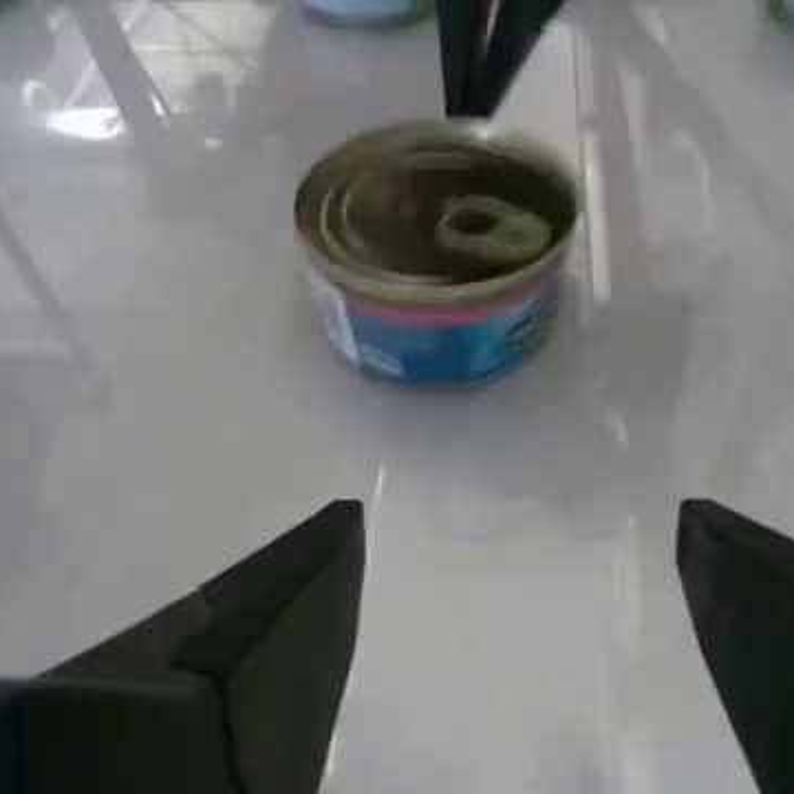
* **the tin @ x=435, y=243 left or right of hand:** left
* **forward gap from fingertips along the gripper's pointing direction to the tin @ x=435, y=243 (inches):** 4.3
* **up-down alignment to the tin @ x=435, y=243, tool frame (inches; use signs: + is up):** 1.2
